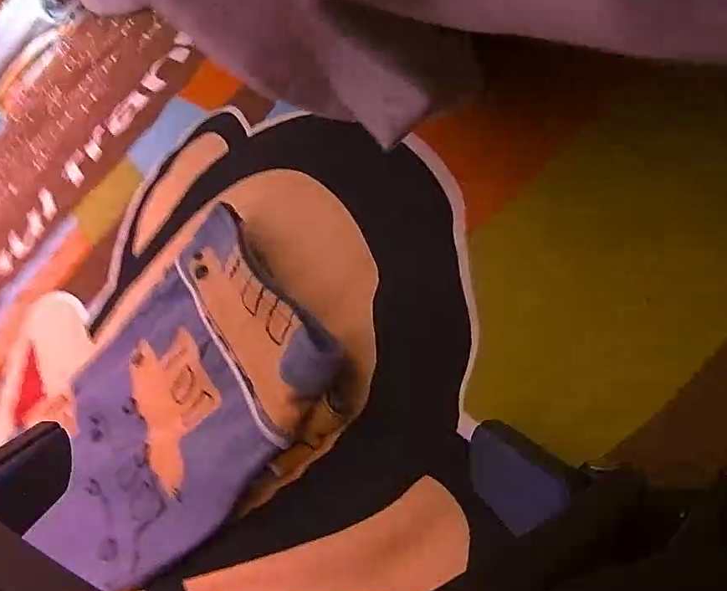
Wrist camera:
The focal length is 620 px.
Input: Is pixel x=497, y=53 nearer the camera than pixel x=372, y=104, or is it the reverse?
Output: Of pixel x=372, y=104 and pixel x=497, y=53, the one nearer the lens is pixel x=372, y=104.
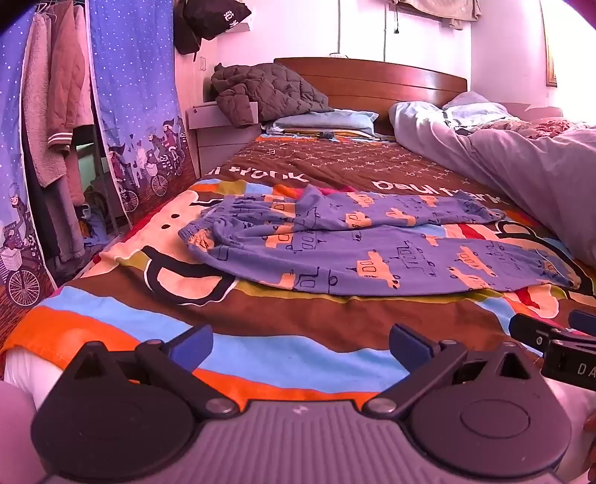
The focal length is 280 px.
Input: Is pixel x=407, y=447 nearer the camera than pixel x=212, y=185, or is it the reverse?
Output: Of pixel x=212, y=185 and pixel x=407, y=447, the one nearer the lens is pixel x=407, y=447.
